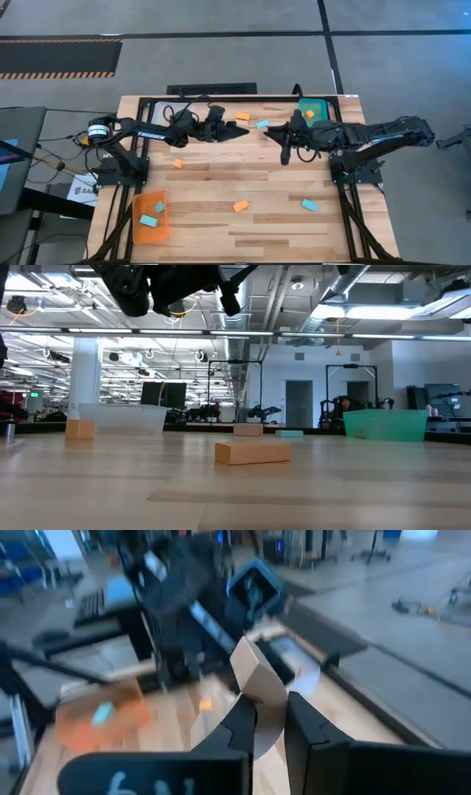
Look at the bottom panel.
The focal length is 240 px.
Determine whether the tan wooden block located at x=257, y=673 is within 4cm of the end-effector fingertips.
yes
